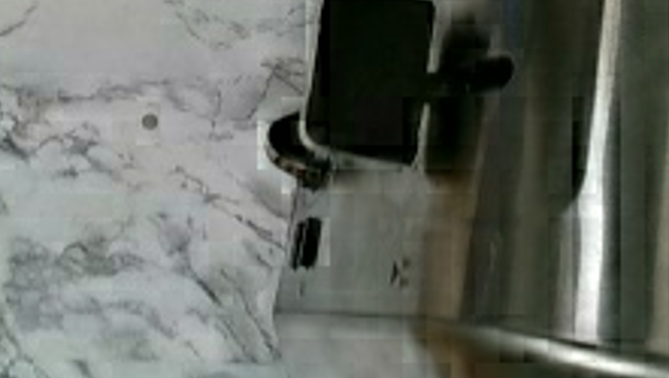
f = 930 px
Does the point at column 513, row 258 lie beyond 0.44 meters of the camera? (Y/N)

N

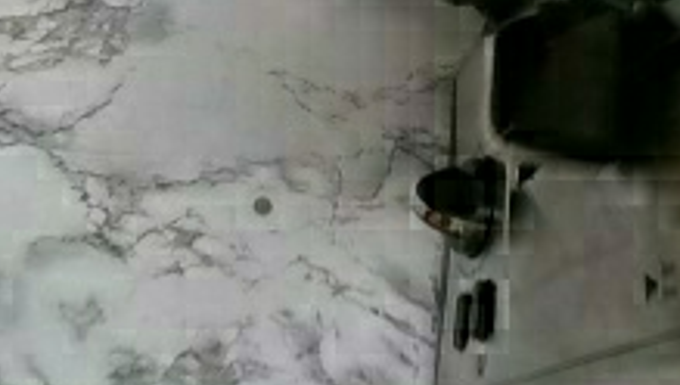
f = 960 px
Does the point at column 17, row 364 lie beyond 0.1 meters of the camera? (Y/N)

Y

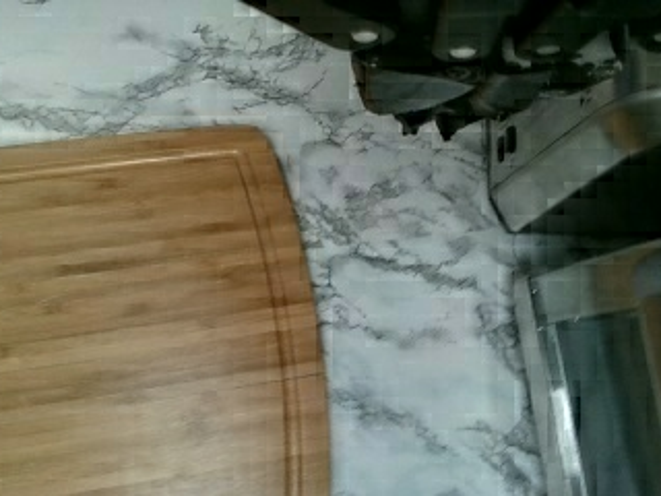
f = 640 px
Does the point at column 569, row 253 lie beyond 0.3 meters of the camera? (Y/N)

Y

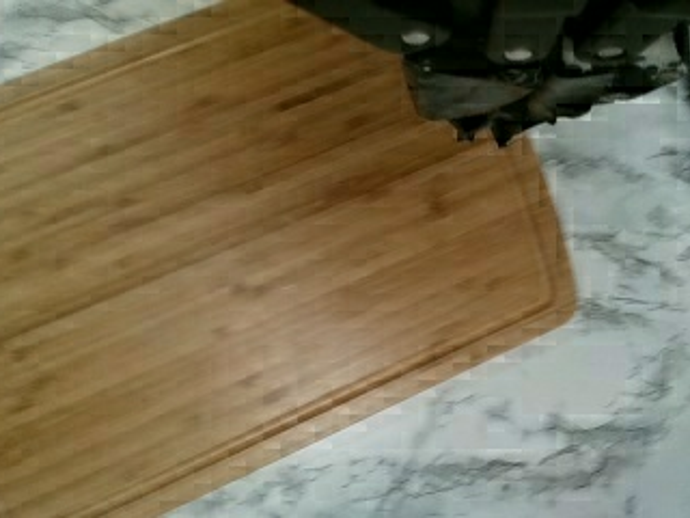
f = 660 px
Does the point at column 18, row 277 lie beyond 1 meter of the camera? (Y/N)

N

